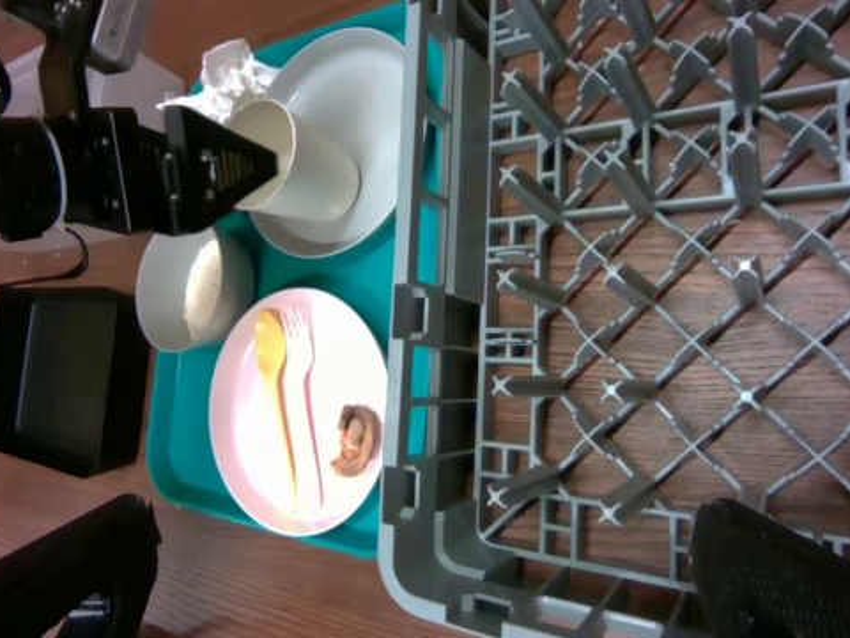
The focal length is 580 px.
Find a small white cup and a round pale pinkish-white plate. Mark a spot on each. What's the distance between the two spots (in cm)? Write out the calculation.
Small white cup: pixel (312, 192), depth ≈ 40.4 cm
Round pale pinkish-white plate: pixel (347, 373), depth ≈ 43.4 cm
Gap in the image plane ≈ 13.1 cm
Depth gap = 43.4 − 40.4 = 3.0 cm
Total distance = √(gap in the image plane² + depth gap²) = √(13.1² + 3.0²) = 13.4 cm
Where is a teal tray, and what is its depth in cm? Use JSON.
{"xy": [351, 273], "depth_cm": 45.0}
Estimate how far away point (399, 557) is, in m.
0.293
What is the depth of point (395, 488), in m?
0.299
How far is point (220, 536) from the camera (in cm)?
49.9
